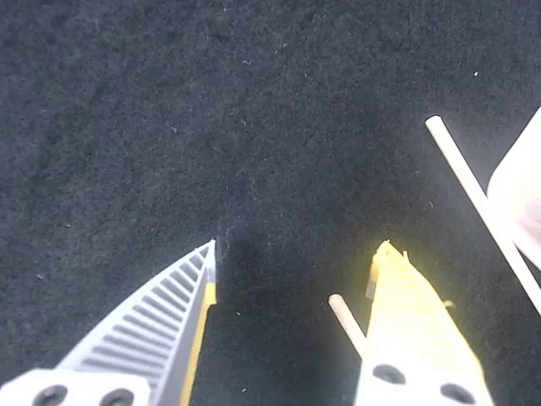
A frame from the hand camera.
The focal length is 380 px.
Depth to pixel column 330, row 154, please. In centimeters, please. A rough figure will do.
Looks like 16 cm.
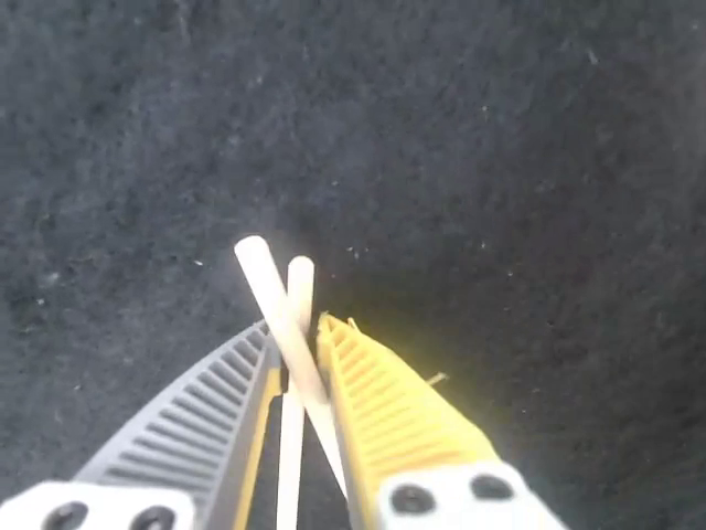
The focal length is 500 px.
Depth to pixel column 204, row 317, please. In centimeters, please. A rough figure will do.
Looks like 12 cm.
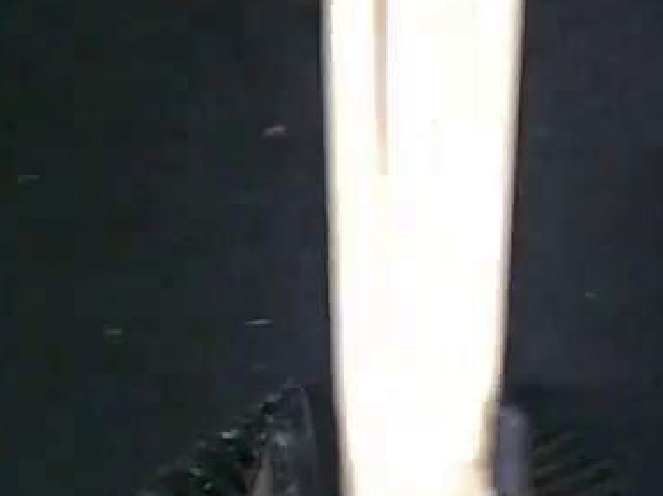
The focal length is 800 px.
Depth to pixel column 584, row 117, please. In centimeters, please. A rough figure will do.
Looks like 11 cm.
